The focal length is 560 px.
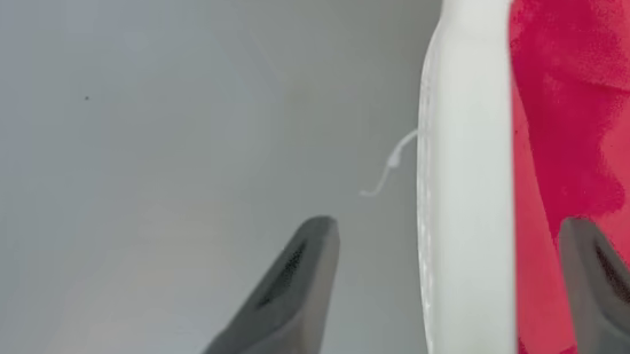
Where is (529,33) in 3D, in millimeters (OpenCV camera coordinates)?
(57, -39, 144)

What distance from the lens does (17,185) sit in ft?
0.751

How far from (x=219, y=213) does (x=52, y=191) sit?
0.197 feet

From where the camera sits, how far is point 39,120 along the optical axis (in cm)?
22.8

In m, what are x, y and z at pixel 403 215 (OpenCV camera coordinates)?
(0.037, 0.016, 0.236)

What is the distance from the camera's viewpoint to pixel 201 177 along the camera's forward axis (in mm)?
232

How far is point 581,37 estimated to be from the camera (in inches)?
5.43

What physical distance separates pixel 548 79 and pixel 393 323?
134 mm

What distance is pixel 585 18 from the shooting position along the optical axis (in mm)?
137

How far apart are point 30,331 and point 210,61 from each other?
0.124 meters

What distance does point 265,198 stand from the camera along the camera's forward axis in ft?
0.767

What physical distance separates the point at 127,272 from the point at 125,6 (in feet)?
0.329

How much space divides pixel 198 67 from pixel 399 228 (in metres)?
0.101

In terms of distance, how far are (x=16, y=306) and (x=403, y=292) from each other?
149 mm

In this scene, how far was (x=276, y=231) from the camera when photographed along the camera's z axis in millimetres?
235

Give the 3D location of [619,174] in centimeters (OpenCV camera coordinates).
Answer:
(8.0, -0.1, 13.8)

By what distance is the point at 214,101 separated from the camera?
0.230m

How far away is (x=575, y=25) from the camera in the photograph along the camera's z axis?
139mm
